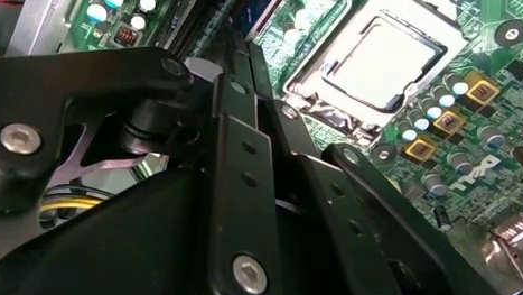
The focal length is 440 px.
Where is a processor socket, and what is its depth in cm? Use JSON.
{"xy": [394, 42], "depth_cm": 17.6}
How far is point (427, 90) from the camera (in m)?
0.188
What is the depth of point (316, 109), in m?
0.198
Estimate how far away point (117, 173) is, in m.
0.244
